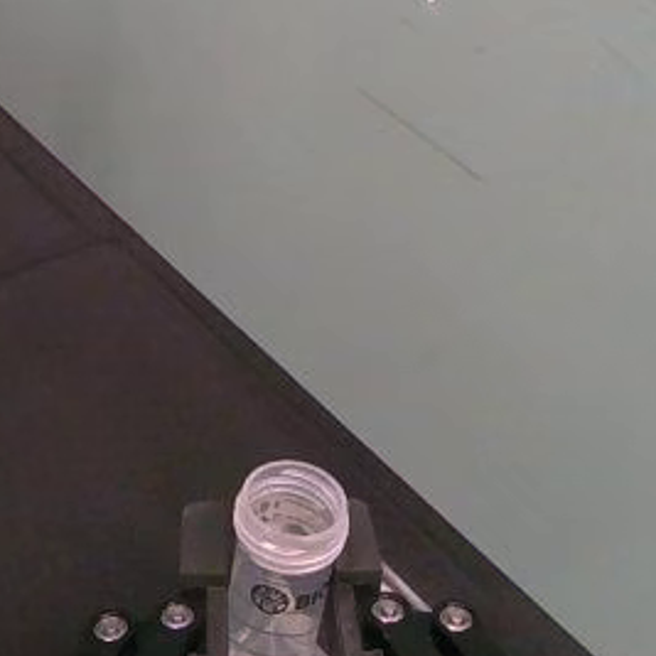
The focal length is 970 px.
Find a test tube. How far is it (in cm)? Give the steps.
Location: (293, 512)
Endpoints: (229, 592), (325, 598)
Span in the image = √((325 − 229)² + (598 − 592)²) = 96 px
Real span ≈ 1.4 cm
Depth = focal length × real span / span in the image = 970 × 1.4 / 96 = 14.1 cm
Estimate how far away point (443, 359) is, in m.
0.731
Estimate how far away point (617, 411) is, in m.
0.664
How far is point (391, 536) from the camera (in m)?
0.342
